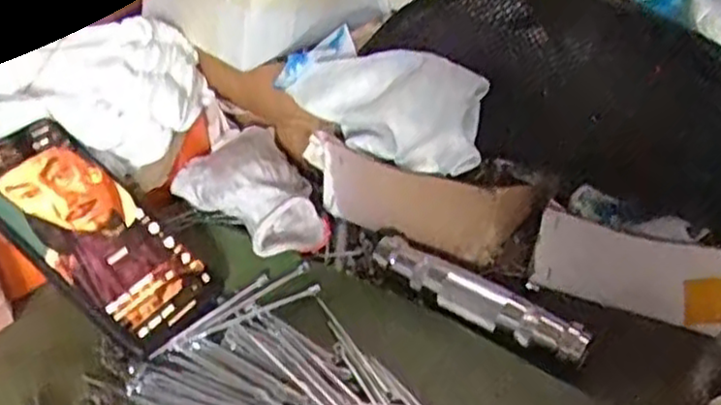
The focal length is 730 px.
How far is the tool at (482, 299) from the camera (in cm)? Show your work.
Edge pixels: (375, 248), (584, 353)
Physical span parallel to the image plane ≈ 14.5 cm
Apparent span = √((584 - 375)² + (353 - 248)²) = 234 px
Distance = focal length × physical span / apparent span = 730 × 14.5 / 234 = 45.2 cm
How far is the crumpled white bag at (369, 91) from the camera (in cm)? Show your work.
Edge pixels: (275, 81), (481, 158)
Physical span parallel to the image plane ≈ 14.2 cm
Apparent span = √((481 - 275)² + (158 - 81)²) = 220 px
Distance = focal length × physical span / apparent span = 730 × 14.2 / 220 = 47.1 cm
